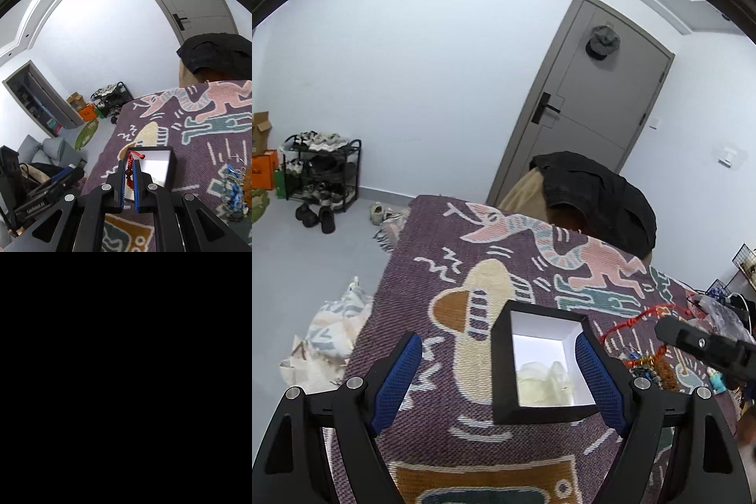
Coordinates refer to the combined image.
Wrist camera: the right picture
**Let me know the depth of the shoe rack located at 321,171.**
123.2 cm

**dist the black jacket located at 600,194 to the patterned purple cloth located at 456,240?**
51.8 cm

**Can you tell how far the patterned purple cloth located at 456,240 is from the camera?**
38.8 cm

**i need the depth for the spot at 615,350**
31.8 cm

**From the shoe rack located at 321,171, how far is the black jewelry box located at 543,372?**
179.2 cm

